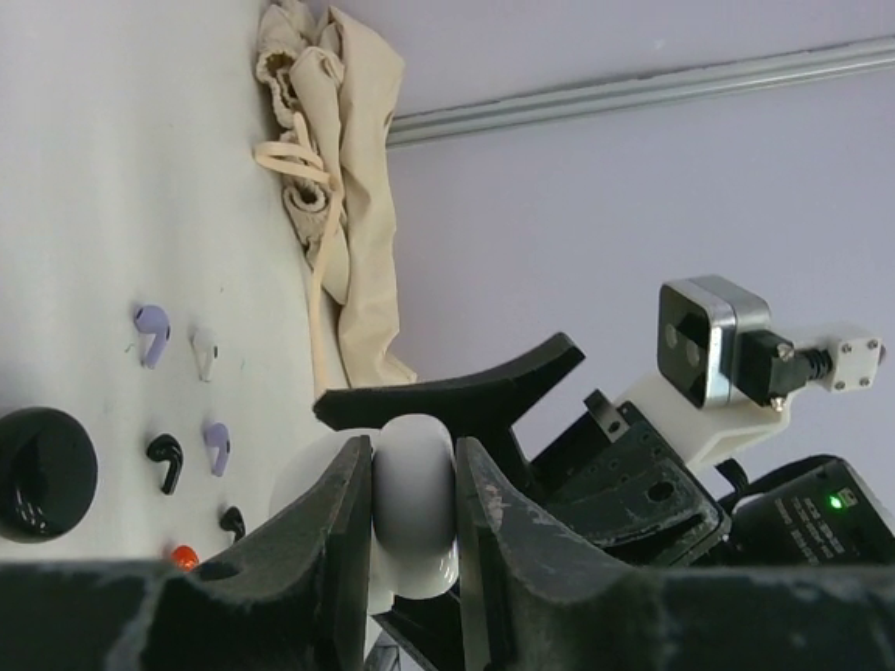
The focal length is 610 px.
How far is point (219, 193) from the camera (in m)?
0.437
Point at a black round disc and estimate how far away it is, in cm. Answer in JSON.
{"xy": [34, 469], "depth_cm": 20.8}
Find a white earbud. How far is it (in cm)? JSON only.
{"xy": [204, 340], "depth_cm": 38.1}
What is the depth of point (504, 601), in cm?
7.2
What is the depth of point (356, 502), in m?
0.106
